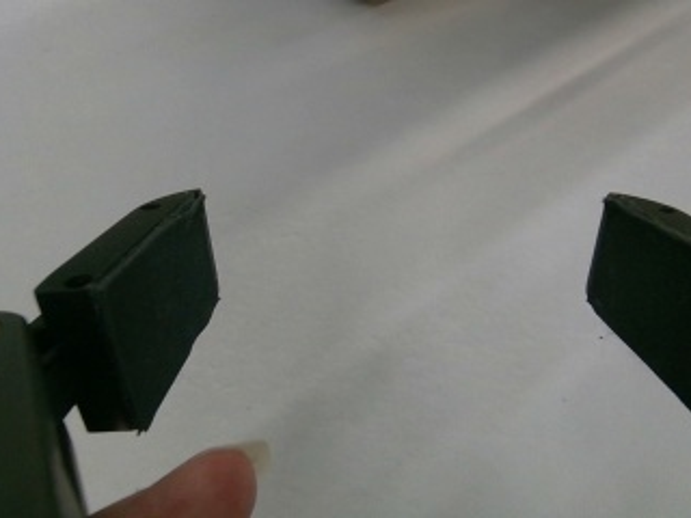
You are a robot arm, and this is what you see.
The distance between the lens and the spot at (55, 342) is 73 mm.
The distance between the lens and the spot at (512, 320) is 156 mm.
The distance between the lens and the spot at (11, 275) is 180 mm.
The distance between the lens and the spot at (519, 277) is 164 mm.
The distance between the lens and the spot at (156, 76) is 233 mm.
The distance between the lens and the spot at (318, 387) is 150 mm.
